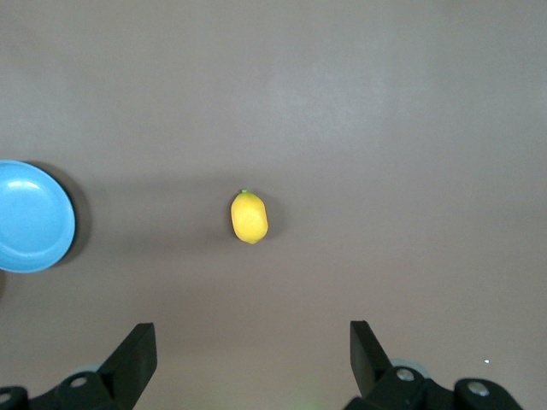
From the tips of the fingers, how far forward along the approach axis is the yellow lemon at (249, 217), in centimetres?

39.0 cm

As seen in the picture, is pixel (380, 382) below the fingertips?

yes

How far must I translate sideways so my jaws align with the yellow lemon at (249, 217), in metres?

0.028 m left

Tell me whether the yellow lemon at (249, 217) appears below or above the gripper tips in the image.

above

